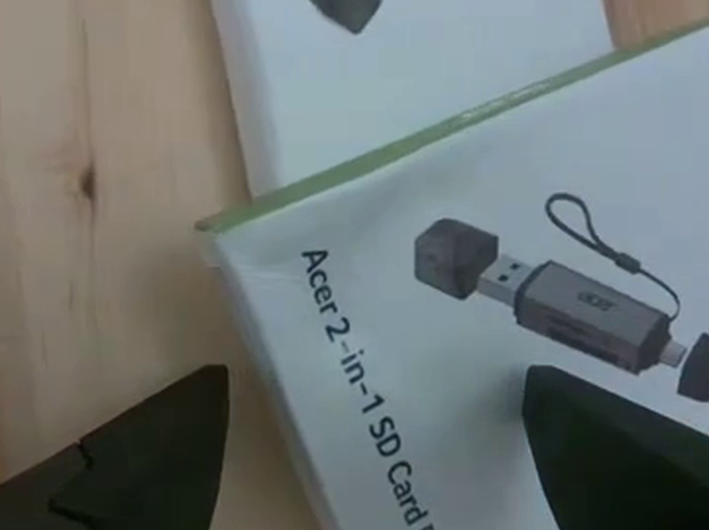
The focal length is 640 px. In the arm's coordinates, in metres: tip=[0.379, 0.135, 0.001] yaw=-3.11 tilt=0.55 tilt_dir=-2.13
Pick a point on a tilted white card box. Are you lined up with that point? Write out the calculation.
Tilted white card box: at (552, 334)
Going straight down, the gripper lands at: (379, 387)
Error right in the image ≈ 0.027 m
Error up in the image ≈ 0.009 m
Image right, in the arm's axes = (cos(yaw), sin(yaw)) = (cos(-3.11), sin(-3.11)) = (-1.000, -0.032)
Image up, in the arm's axes = (-sin(yaw), cos(yaw)) = (0.032, -1.000)
Move = error right * image right + error up * image up = 0.027 * (-1.000, -0.032) + 0.009 * (0.032, -1.000) = (-0.027, -0.010) m
New position = tip + move = (0.379, 0.135) + (-0.027, -0.010) = (0.352, 0.125) m
Length of the move = sqrt((-0.027)^2 + (-0.010)^2) = 0.029 m
Lined up (within 0.02 m)? 0.029 >= 0.02, so no
